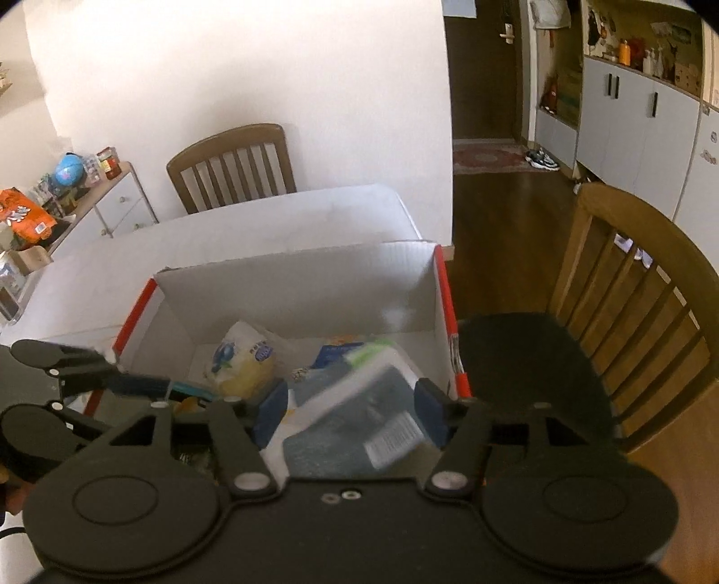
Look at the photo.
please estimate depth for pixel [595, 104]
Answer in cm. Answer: 139.5 cm.
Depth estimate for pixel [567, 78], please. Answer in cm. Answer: 158.1 cm.
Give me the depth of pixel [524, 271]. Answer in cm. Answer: 144.6 cm.
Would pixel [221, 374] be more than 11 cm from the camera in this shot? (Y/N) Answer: Y.
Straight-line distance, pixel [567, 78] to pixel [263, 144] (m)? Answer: 2.184 m.
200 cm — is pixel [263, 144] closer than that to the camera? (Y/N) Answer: Y.
